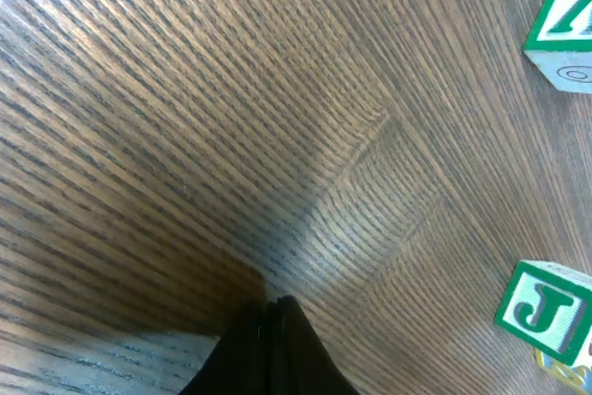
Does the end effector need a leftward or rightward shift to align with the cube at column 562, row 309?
Right.
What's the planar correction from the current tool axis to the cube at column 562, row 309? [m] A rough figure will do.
Right by 0.11 meters; down by 0.03 meters.
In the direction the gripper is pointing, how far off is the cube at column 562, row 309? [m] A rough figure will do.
0.04 meters.
